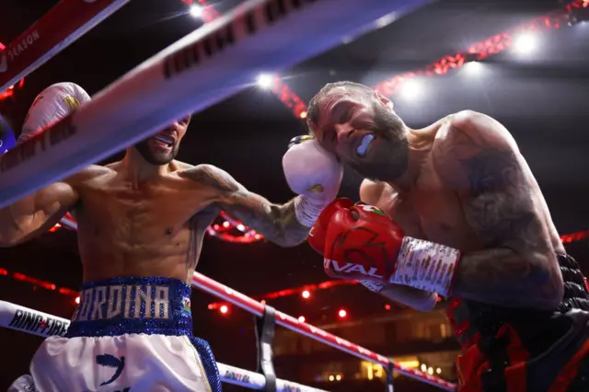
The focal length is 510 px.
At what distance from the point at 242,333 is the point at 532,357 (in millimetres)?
10772

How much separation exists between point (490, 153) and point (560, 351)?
1.60ft

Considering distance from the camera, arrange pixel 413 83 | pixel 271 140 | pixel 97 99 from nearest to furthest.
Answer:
pixel 97 99
pixel 413 83
pixel 271 140

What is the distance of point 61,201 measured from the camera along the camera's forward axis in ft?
5.41

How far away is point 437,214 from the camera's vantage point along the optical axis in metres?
1.40

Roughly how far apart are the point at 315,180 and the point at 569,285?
72cm

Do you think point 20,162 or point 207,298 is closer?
point 20,162

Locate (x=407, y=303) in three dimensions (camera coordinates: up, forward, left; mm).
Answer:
(-350, 1674, -369)

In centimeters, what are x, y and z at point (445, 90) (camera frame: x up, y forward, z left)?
(115, 558, -165)

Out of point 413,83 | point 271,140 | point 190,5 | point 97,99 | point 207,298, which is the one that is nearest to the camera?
point 97,99

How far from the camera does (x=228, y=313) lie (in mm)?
11469

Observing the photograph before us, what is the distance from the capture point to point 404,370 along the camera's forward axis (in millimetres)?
3387

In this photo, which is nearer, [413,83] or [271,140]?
[413,83]

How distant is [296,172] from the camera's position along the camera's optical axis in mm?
1477

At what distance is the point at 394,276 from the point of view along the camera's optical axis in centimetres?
125

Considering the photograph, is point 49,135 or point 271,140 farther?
point 271,140

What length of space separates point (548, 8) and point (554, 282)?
3977 mm

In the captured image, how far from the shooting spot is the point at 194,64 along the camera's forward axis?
0.59 metres

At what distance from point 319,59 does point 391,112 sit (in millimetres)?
3465

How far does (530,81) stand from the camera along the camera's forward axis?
17.8ft

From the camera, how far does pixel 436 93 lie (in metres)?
5.61

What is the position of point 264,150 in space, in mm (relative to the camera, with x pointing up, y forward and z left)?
(626, 7039, 411)

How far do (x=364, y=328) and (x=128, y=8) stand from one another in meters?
11.0
